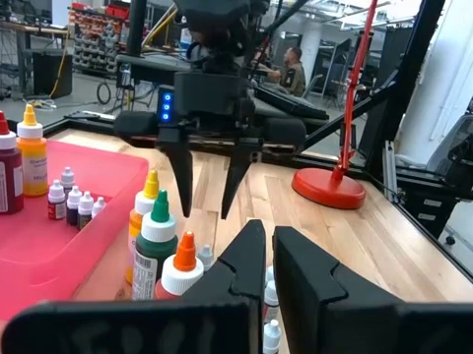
<question>From the camera's view, which side of the small bottle located at x=182, y=271 should I push, right or left, to slide it away from the yellow bottle located at x=31, y=141?</question>
<answer>left</answer>
<question>Which edge of the photo, left or right, is the yellow bottle located at x=31, y=141 nearer to?</question>
<answer>left</answer>
<question>To bring the small bottle located at x=182, y=271 and the gripper together by moving only the small bottle located at x=182, y=271, which way should it go in the camera view: left or right?</question>
<answer>right</answer>
<question>Turn the image a quarter turn counterclockwise. Which of the small bottle located at x=182, y=271 or the yellow bottle located at x=31, y=141 would then be further right?</question>
<answer>the small bottle</answer>
<question>When painting this scene from back to front, would the small bottle located at x=182, y=271 be painted before the yellow bottle located at x=31, y=141?</question>
<answer>no</answer>
<question>Suppose the image is mirrored top-to-bottom; is the red bottle located at x=2, y=155 then positioned lower in it than the small bottle located at x=182, y=271?</question>
<answer>yes</answer>
